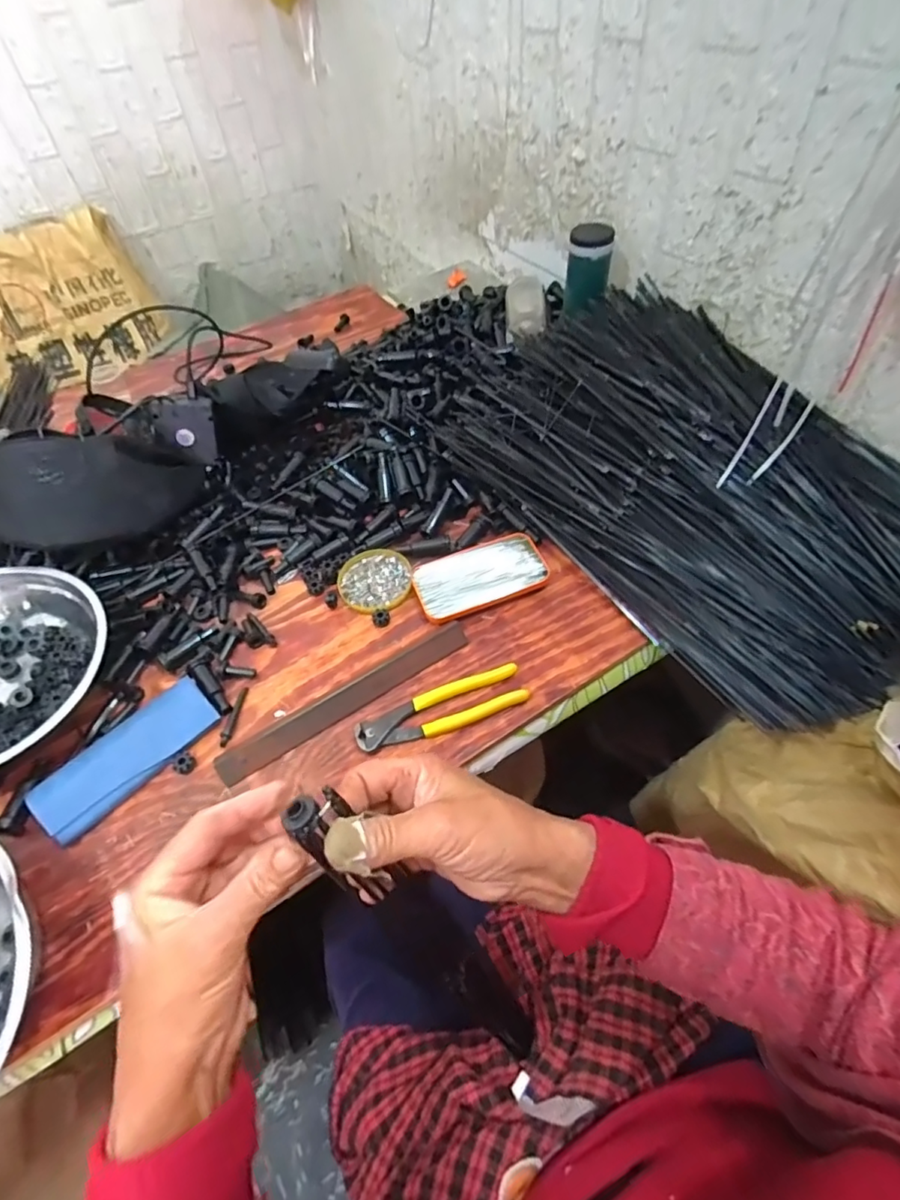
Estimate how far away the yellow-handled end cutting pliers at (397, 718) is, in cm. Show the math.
Opposite edges: (355, 737), (517, 672)
True span across the line of sight ≈ 16.8 cm
Span in the image = sqrt((517 - 355)^2 + (737 - 672)^2) = 175 px
Focal length ≈ 550 px
Depth = focal length * true span / span in the image = 550 * 16.8 / 175 = 52.8 cm
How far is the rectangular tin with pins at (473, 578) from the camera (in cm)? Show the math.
Opposite edges: (419, 600), (541, 555)
True span across the line of sight ≈ 14.6 cm
Span in the image = sqrt((541 - 419)^2 + (600 - 555)^2) = 130 px
Depth = focal length * true span / span in the image = 550 * 14.6 / 130 = 61.8 cm
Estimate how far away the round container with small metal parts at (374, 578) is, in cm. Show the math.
Opposite edges: (336, 582), (411, 582)
True span across the line of sight ≈ 8.6 cm
Span in the image = 411 - 336 = 75 px
Depth = focal length * true span / span in the image = 550 * 8.6 / 75 = 63.1 cm
